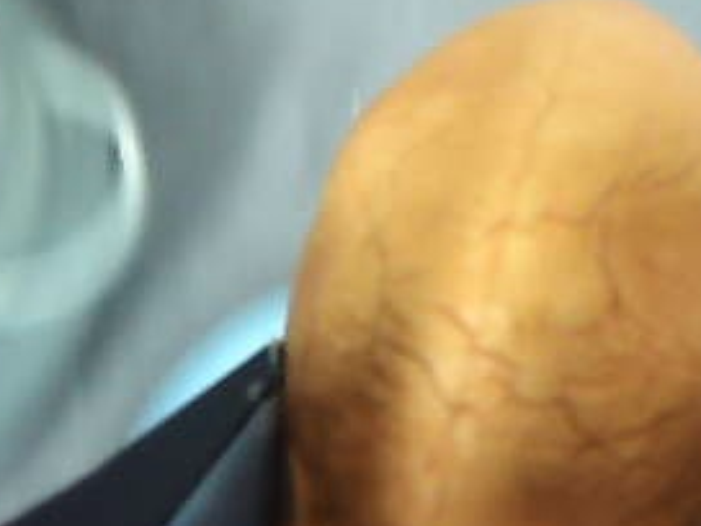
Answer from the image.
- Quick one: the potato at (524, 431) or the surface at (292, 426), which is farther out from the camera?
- The surface at (292, 426).
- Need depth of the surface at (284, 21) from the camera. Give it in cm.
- 46.7 cm.
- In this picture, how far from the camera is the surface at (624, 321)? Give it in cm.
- 9.7 cm.
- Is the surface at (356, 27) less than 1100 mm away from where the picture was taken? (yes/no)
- Yes.
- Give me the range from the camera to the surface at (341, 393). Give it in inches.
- 4.1 in.
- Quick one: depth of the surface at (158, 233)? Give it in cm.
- 45.6 cm.
